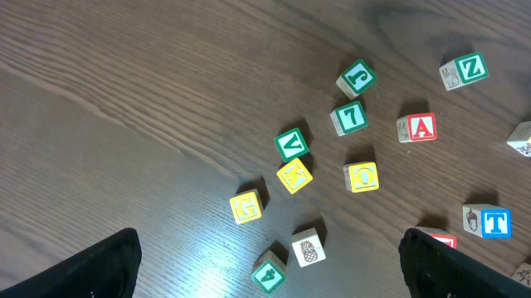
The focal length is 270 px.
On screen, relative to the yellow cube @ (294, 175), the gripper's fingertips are lower.
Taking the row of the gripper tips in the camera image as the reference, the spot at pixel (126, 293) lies below it.
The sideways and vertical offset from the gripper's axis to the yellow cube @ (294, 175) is 3.0 cm right and 8.6 cm down.
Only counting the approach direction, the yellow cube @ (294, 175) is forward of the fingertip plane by 18.6 cm.
